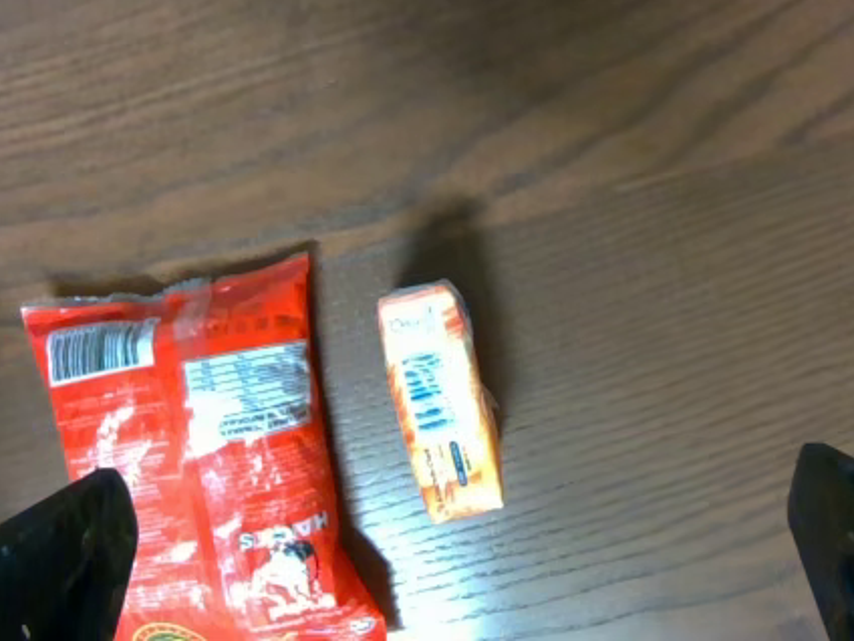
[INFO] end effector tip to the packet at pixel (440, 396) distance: 113 millimetres
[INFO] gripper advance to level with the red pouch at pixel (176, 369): 124 millimetres
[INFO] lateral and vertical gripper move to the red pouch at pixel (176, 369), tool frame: Left by 96 millimetres / down by 56 millimetres
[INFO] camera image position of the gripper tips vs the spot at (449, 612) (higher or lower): Higher
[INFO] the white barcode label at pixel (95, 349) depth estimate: 235 millimetres
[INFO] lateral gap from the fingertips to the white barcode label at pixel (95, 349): Left by 127 millimetres
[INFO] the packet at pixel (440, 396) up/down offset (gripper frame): Down by 50 millimetres
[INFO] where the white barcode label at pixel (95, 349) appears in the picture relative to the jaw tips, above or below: Above
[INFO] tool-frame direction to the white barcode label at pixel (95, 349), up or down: Down
